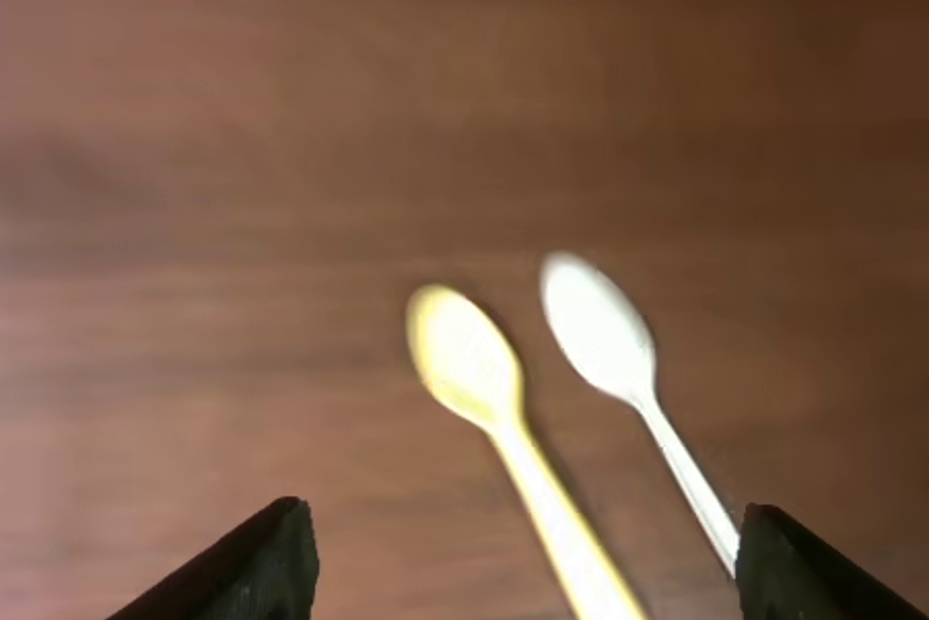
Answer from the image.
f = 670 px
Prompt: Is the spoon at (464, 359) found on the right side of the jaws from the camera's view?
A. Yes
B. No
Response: B

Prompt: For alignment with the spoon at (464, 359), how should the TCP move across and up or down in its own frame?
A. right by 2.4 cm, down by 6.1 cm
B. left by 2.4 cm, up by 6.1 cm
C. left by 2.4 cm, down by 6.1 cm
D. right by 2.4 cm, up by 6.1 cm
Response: C

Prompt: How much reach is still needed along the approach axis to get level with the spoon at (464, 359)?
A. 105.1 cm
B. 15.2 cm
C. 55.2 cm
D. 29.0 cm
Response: B

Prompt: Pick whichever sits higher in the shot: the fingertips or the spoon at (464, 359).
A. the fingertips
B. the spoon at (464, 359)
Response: B

